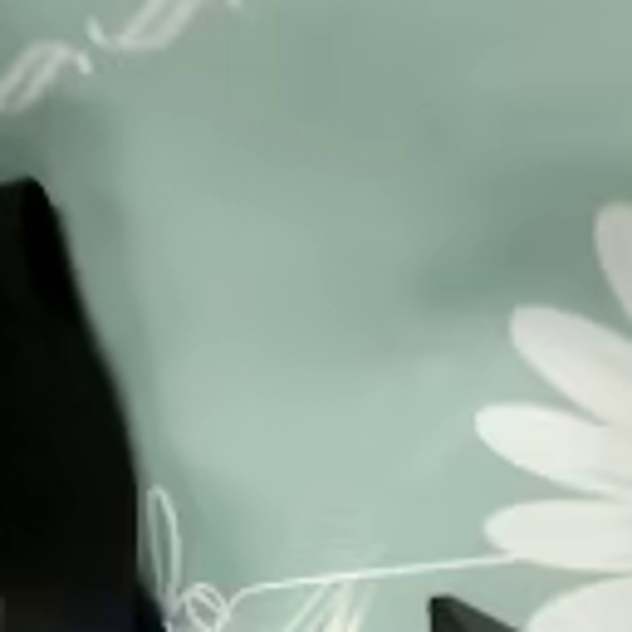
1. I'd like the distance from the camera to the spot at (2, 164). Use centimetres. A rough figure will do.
25 cm.
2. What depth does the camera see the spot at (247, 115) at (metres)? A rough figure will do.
0.22 m.
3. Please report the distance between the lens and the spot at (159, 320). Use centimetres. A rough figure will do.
24 cm.
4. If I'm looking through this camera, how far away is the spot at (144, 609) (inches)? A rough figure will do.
11 in.
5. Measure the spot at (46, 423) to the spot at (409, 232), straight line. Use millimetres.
95 mm.
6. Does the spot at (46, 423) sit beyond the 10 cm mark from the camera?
Yes.
